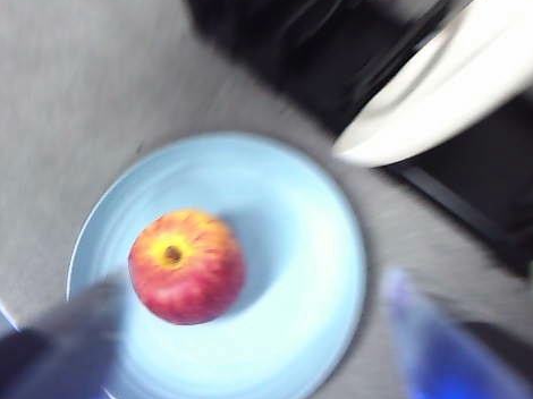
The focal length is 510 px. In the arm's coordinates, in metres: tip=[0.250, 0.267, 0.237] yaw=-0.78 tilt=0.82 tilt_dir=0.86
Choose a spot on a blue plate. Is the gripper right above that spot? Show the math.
Blue plate: pixel (209, 387)
Going straight down, the gripper lands at: (281, 367)
Gap right in the picture ≈ -0.047 m
Gap up in the picture ≈ -0.012 m
Picture right, in the arm's axes = (cos(yaw), sin(yaw)) = (cos(-0.78), sin(-0.78)) = (0.711, -0.703)
Picture up, in the arm's axes = (-sin(yaw), cos(yaw)) = (0.703, 0.711)
Move = gap right × picture right + gap up × picture up = -0.047 × (0.711, -0.703) + (-0.012) × (0.703, 0.711) = (-0.042, 0.025) m
Goal = tip + move = (0.250, 0.267) + (-0.042, 0.025) = (0.208, 0.292) m
Length of the move = √((-0.042)² + 0.025²) = 0.049 m
Lined up (within 0.02 m)? 0.049 ≥ 0.02, so no
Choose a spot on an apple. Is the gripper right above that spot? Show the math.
Apple: pixel (186, 263)
Going straight down, the gripper lands at: (281, 367)
Gap right in the picture ≈ -0.054 m
Gap up in the picture ≈ 0.052 m
Picture right, in the arm's axes = (cos(yaw), sin(yaw)) = (cos(-0.78), sin(-0.78)) = (0.711, -0.703)
Picture up, in the arm's axes = (-sin(yaw), cos(yaw)) = (0.703, 0.711)
Move = gap right × picture right + gap up × picture up = -0.054 × (0.711, -0.703) + 0.052 × (0.703, 0.711) = (-0.002, 0.075) m
Goal = tip + move = (0.250, 0.267) + (-0.002, 0.075) = (0.248, 0.342) m
Length of the move = √((-0.002)² + 0.075²) = 0.075 m
Lined up (within 0.02 m)? 0.075 ≥ 0.02, so no
